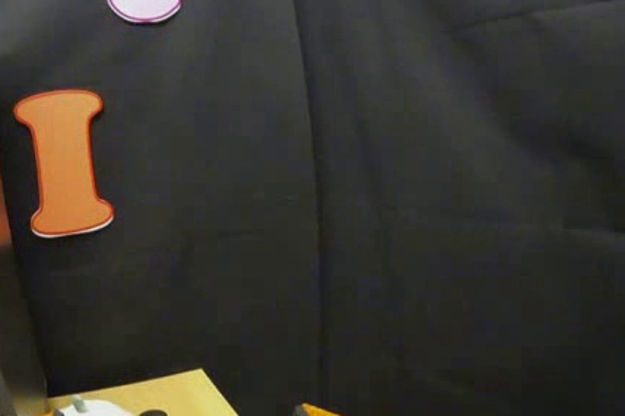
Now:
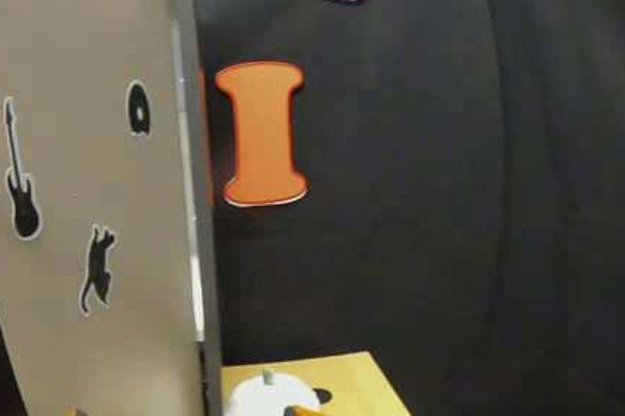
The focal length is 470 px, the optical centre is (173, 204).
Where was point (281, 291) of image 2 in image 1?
[97, 316]
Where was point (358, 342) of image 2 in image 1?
[187, 360]
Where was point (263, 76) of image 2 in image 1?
[62, 105]
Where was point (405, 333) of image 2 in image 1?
[236, 347]
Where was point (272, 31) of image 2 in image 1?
[72, 58]
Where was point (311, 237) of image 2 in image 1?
[123, 261]
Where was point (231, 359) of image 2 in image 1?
[53, 389]
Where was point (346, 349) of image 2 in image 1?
[177, 368]
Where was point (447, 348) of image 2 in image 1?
[285, 356]
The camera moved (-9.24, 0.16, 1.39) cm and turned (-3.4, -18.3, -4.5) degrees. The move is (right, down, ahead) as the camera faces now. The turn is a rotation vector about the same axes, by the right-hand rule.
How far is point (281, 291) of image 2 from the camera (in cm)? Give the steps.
Same point in image 1: (97, 316)
Lens distortion: too large to triangulate
Estimated depth: about 98.8 cm
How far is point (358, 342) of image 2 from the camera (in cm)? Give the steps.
Same point in image 1: (187, 360)
Lens distortion: too large to triangulate
Estimated depth: about 99.5 cm
